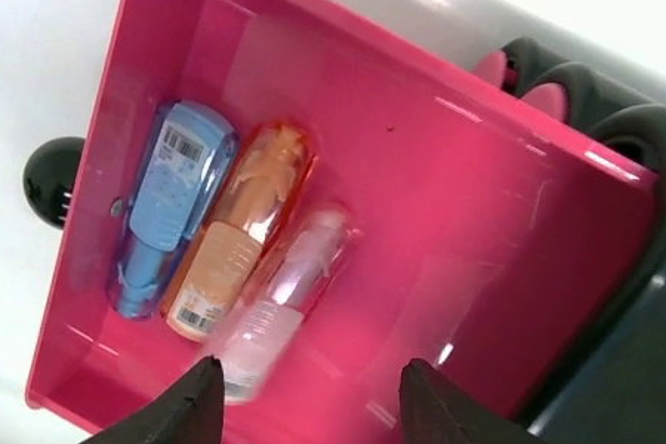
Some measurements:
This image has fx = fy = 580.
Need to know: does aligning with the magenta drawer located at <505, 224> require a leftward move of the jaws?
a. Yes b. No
b
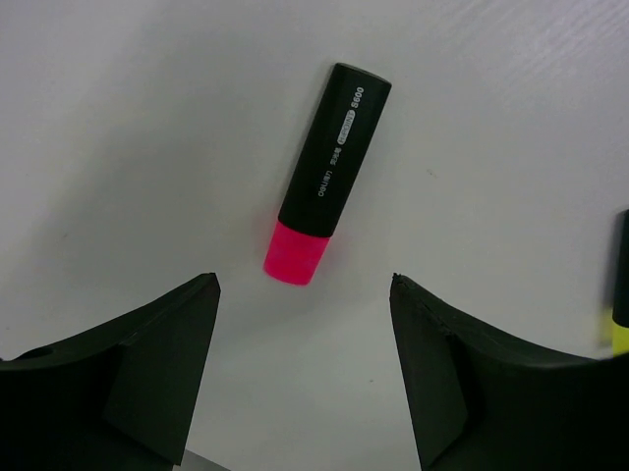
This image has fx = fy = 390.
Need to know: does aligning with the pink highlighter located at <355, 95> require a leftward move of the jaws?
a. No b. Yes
a
